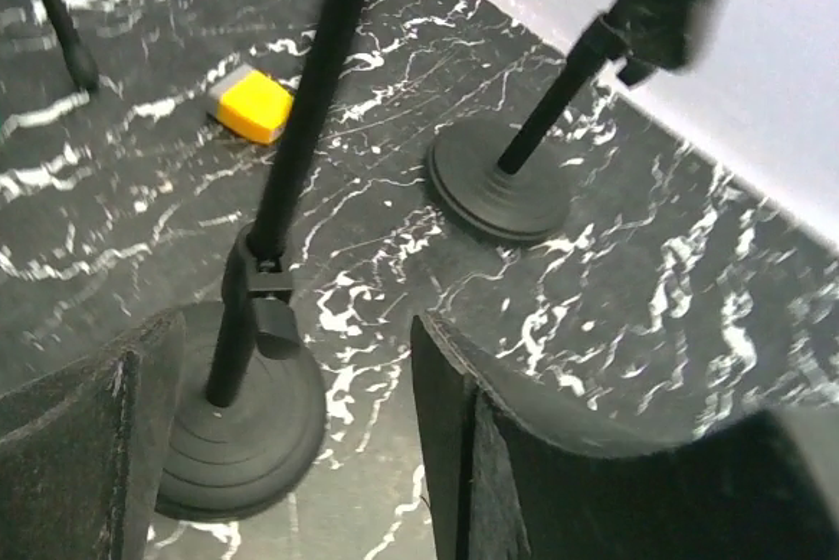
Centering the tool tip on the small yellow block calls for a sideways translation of 4 cm left.
